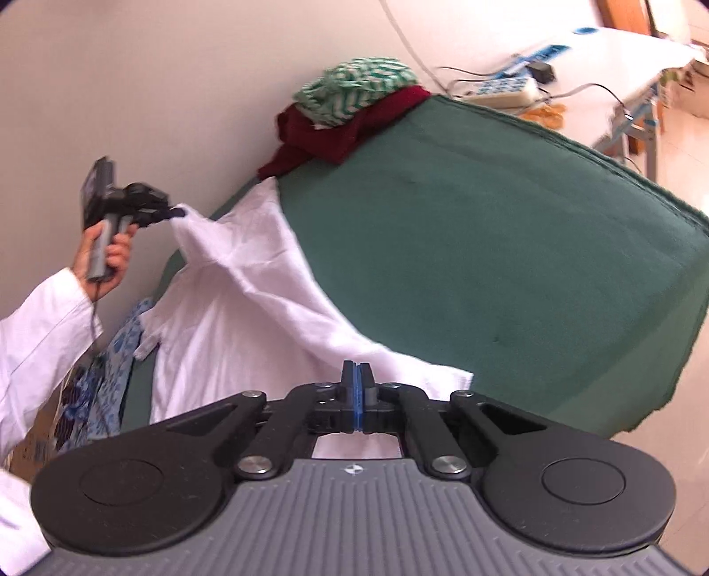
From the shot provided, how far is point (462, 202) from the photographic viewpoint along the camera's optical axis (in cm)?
36.3

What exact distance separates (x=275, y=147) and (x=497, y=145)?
56.8cm

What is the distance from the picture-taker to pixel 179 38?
0.518 m

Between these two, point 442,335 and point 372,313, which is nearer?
point 442,335

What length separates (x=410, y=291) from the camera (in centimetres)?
33.4

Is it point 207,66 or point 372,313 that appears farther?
point 207,66

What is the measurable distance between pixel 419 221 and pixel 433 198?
1.60 inches

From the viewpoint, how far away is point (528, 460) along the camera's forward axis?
58 mm

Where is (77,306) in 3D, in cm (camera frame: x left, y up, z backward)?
(39.7, -2.0, -34.6)

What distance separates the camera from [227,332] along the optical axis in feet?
1.390

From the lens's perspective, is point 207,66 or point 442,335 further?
point 207,66

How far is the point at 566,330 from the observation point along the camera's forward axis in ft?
0.704

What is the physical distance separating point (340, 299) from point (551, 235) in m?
0.241

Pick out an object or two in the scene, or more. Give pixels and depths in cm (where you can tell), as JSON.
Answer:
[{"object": "white garment", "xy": [247, 309], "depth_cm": 43.0}, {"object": "white sleeve", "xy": [40, 336]}, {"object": "power strip", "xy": [500, 91], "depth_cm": 55.1}]

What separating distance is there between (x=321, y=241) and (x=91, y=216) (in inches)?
14.61

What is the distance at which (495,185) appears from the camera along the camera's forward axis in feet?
1.137

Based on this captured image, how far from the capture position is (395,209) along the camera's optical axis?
429mm

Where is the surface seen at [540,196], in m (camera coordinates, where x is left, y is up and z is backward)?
(-0.190, 0.101, -0.298)
